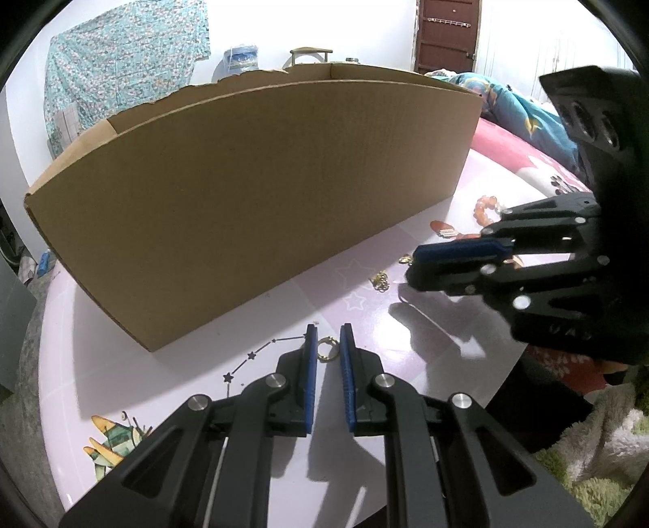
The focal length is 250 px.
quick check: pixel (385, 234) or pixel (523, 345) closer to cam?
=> pixel (523, 345)
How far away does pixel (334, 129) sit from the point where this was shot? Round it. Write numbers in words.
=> nine centimetres
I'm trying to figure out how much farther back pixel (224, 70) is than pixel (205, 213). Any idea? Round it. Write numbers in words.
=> one hundred fifteen centimetres
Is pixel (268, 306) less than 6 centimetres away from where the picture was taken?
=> no
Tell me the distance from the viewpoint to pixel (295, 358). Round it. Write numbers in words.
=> nine centimetres
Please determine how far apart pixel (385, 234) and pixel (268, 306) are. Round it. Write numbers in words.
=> ten centimetres
